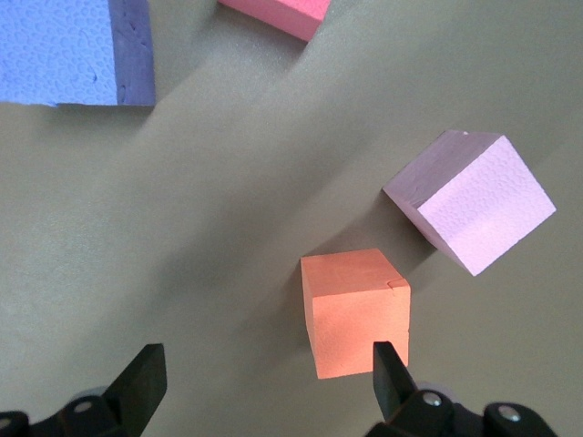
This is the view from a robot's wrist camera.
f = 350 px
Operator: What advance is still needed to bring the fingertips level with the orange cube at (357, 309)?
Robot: Ignoring sideways offset, the orange cube at (357, 309) is ahead of the fingertips along the gripper's pointing direction by 4.4 centimetres.
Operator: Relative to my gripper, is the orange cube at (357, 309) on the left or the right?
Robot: For alignment with the orange cube at (357, 309), the direction of travel is right.
